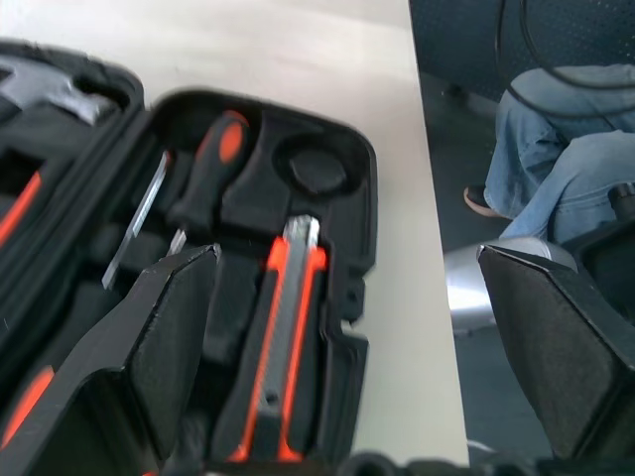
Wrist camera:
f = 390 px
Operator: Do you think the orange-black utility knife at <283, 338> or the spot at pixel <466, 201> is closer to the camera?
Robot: The orange-black utility knife at <283, 338>
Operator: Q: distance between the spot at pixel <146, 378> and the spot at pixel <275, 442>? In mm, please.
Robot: 98 mm
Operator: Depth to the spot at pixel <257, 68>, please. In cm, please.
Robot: 31.0 cm
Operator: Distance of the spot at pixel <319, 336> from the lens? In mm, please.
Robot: 177 mm
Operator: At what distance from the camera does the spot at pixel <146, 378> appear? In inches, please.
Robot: 2.5 in
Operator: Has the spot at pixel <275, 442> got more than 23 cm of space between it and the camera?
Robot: No
